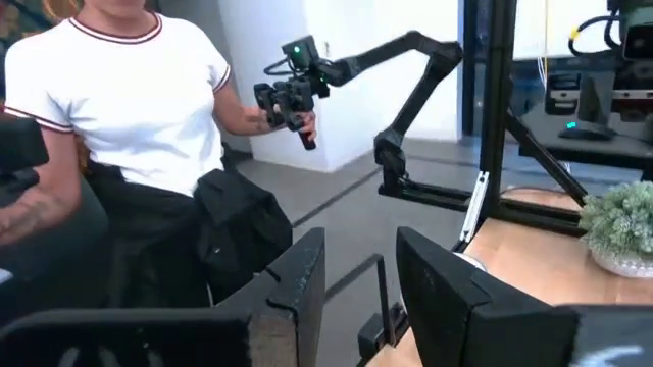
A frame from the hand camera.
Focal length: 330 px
<question>In this picture, how far from the camera is the spot at (x=288, y=178), in centimetres?</question>
<answer>It's 346.4 cm away.</answer>
<question>What's the camera depth reading for the bushy plant at (x=619, y=218), in centimetres?</question>
<answer>The bushy plant at (x=619, y=218) sits about 48.0 cm away.</answer>
<question>Range to the spot at (x=474, y=85), in centimetres?</question>
<answer>Estimated at 340.0 cm.</answer>
<question>distance from the bushy plant at (x=619, y=218) to the white shirt at (x=138, y=97), in centimetres?</question>
<answer>Approximately 84.0 cm.</answer>
<question>what depth is the white shirt at (x=138, y=97) at
Measure in centimetres.</question>
<answer>Estimated at 63.1 cm.</answer>
